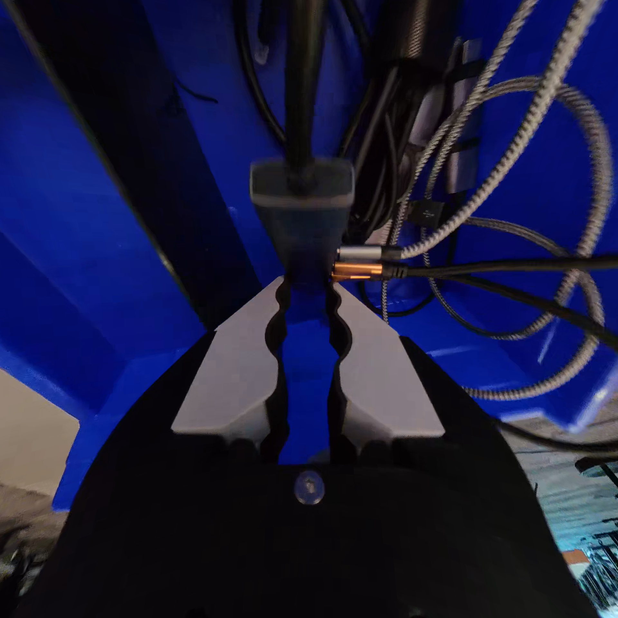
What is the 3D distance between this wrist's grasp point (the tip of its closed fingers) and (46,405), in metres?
0.297

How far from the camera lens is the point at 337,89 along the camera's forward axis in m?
0.120

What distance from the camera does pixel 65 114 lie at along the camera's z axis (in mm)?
120

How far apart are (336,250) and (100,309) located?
0.604ft

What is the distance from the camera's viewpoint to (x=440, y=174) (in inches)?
5.52

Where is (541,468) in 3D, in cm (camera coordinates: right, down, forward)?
(212.5, 145.9, 237.2)

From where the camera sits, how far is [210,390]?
2.86 inches

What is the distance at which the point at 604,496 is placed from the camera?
3000 mm

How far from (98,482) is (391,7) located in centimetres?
15.4

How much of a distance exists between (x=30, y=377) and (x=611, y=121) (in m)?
0.282

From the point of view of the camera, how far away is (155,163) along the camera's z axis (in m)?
0.086

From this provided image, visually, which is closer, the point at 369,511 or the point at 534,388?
the point at 369,511

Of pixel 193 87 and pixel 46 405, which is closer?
pixel 193 87

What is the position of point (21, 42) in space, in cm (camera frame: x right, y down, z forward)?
(-11.7, -10.8, 10.5)

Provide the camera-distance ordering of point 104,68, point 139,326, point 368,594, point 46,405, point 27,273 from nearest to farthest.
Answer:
1. point 368,594
2. point 104,68
3. point 27,273
4. point 139,326
5. point 46,405

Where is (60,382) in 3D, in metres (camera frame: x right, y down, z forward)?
(-0.157, 0.047, 0.164)

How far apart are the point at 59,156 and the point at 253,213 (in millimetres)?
97

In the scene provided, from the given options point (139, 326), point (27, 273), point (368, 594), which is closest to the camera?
point (368, 594)

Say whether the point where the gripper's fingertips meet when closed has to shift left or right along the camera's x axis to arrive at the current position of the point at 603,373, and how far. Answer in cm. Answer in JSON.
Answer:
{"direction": "right", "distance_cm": 11.1}

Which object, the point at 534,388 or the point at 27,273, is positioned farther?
the point at 27,273

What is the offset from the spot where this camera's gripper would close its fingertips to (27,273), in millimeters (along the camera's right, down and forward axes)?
(-171, -6, 5)

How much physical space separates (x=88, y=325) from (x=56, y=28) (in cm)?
18.2

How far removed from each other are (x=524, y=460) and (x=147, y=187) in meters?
3.173

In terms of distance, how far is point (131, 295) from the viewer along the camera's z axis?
0.588 feet

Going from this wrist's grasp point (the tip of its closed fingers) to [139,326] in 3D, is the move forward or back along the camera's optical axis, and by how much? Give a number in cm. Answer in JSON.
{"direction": "forward", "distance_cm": 4.3}

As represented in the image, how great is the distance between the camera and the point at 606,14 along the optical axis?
7.1cm

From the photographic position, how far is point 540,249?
0.109 metres
